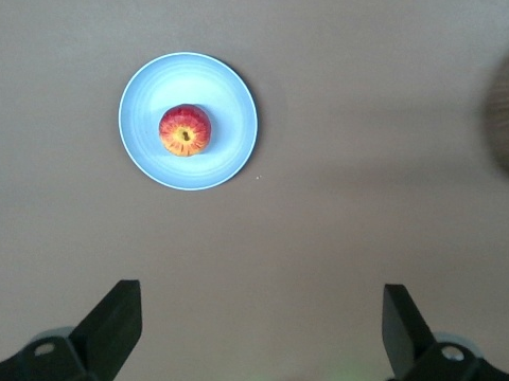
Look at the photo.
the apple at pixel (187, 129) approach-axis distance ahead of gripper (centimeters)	38.9
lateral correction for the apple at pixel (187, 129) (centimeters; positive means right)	-12.5
